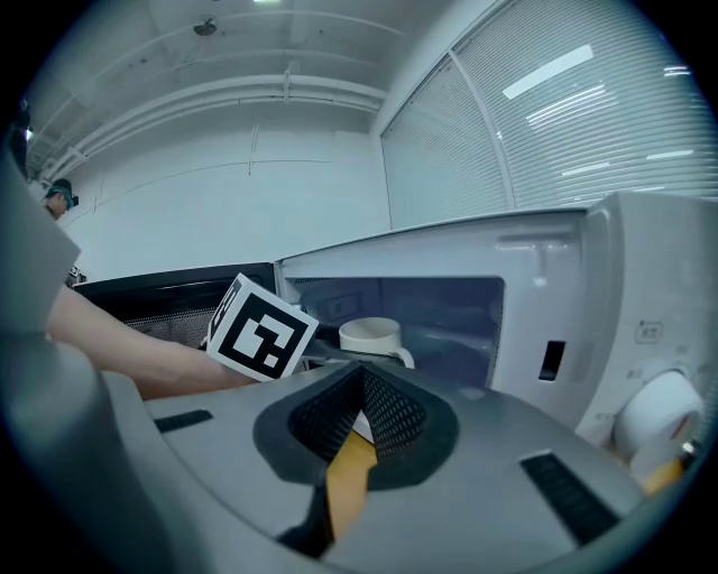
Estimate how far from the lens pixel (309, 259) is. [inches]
8.2 inches
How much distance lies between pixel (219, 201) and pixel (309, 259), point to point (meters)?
1.976 meters
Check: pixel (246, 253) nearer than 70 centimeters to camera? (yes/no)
no
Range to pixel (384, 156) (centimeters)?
155.3 centimeters
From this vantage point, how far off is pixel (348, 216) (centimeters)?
177.1 centimeters
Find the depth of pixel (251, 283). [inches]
4.5 inches
